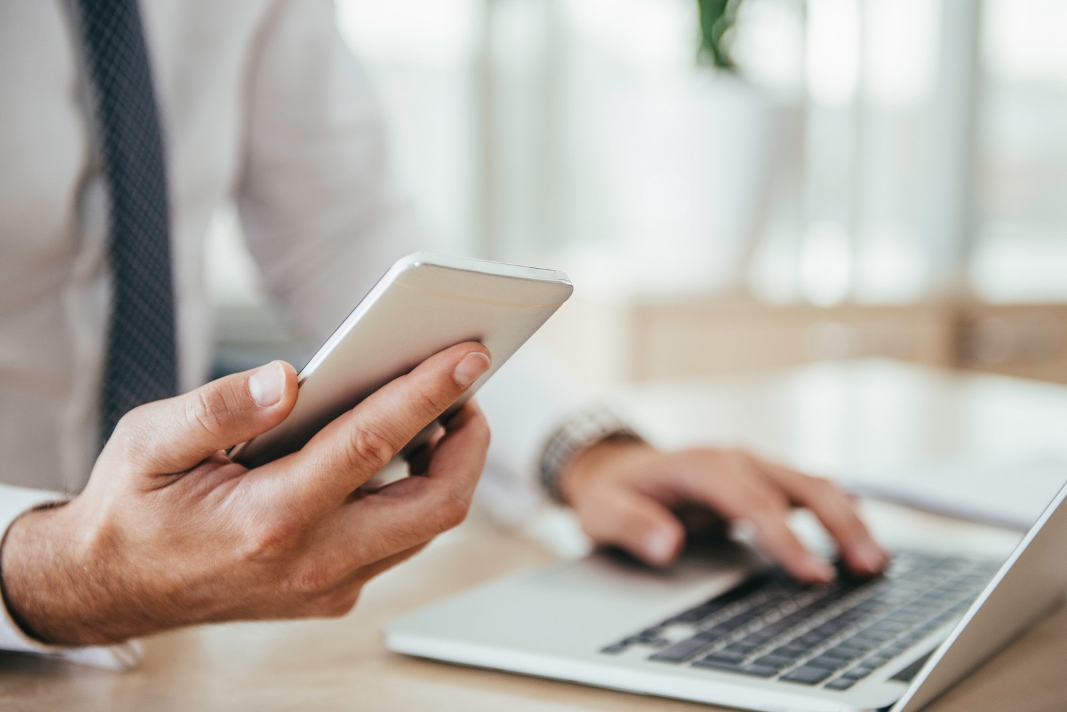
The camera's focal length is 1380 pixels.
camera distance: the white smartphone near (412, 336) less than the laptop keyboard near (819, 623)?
Yes
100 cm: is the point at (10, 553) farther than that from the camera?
No
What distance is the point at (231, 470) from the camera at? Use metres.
Approximately 0.516 m
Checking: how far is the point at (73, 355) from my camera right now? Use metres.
Approximately 0.797 m
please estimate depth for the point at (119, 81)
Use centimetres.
Approximately 72.3 cm
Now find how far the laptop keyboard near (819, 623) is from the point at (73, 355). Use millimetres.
Approximately 449 mm
